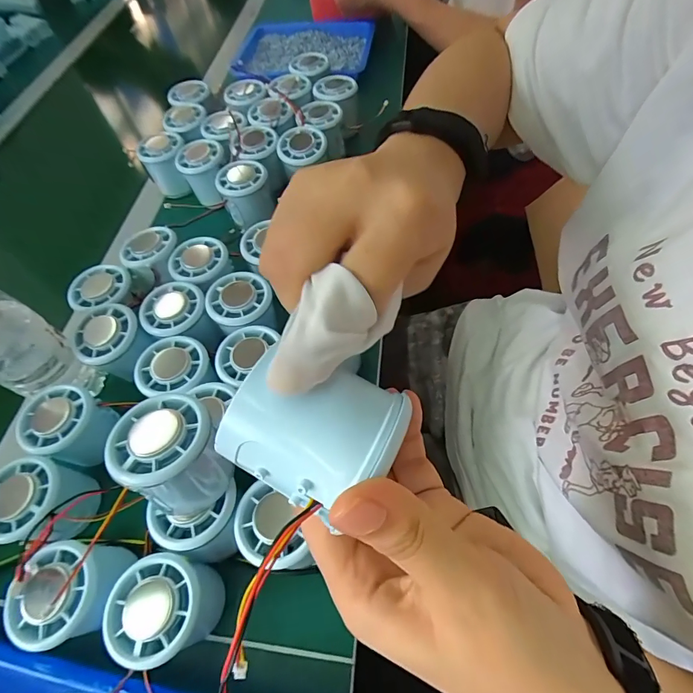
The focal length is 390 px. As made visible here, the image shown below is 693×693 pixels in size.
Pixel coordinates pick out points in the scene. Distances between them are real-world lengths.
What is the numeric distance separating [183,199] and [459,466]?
0.488 metres

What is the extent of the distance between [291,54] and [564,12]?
1.876 feet

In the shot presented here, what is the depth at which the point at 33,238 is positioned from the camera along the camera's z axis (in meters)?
0.919

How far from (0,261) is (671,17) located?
1.204 m

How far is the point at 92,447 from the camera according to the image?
328 mm

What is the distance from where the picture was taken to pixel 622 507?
239mm

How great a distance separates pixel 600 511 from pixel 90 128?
1.261 m

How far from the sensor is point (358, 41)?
2.163 feet

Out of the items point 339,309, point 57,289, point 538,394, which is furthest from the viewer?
point 57,289

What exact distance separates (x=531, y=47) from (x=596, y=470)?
292mm

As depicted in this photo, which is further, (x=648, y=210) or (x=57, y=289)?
(x=57, y=289)

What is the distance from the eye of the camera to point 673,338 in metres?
0.212

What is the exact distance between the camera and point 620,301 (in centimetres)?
24.2

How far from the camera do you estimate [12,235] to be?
0.883 meters

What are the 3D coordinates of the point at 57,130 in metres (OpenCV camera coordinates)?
(-0.688, -0.514, 0.920)

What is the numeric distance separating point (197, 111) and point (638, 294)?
544 millimetres

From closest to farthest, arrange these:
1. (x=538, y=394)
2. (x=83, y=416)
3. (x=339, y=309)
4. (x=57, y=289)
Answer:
(x=339, y=309) → (x=83, y=416) → (x=538, y=394) → (x=57, y=289)

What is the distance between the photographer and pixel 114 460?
21.1cm

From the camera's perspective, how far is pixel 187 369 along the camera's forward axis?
1.026 ft

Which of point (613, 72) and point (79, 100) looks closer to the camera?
point (613, 72)

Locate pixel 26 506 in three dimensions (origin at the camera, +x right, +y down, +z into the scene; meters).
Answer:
(-0.222, 0.111, 0.269)

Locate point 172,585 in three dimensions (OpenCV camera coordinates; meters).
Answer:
(-0.106, 0.146, 0.236)

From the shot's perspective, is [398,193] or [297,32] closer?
[398,193]
